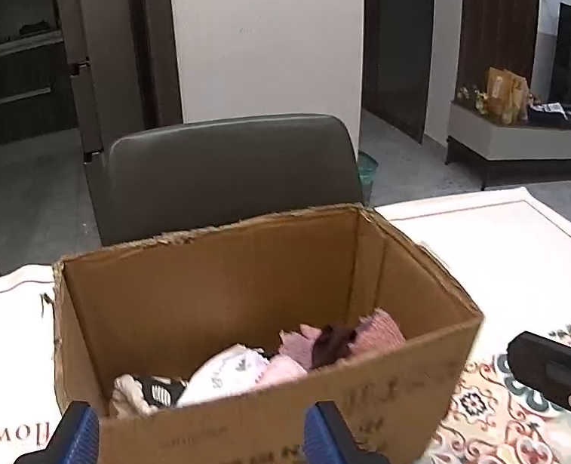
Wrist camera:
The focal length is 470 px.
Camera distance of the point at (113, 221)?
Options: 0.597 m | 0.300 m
0.597 m
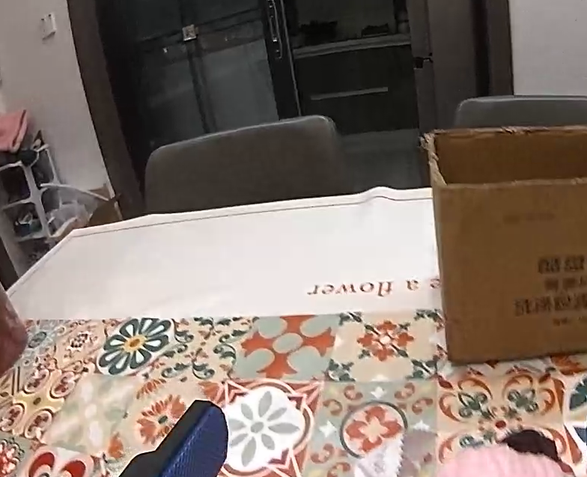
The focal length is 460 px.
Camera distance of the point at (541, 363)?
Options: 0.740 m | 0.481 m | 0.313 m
0.313 m
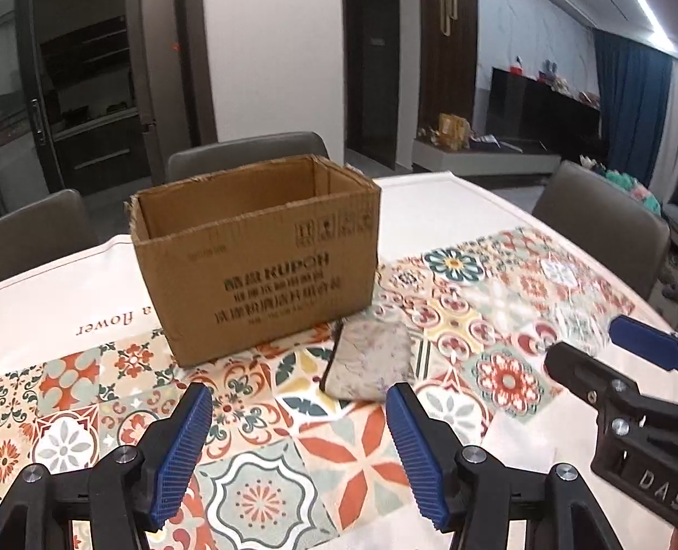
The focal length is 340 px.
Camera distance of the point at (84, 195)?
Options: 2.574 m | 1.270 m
2.574 m
